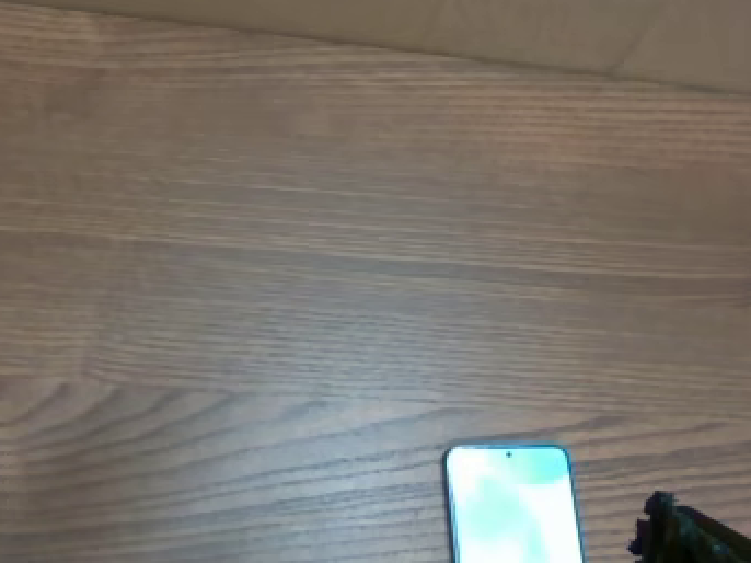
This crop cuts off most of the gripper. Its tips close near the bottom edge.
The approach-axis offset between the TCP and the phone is 0.231 meters.
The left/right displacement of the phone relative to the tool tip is 0.116 meters right.
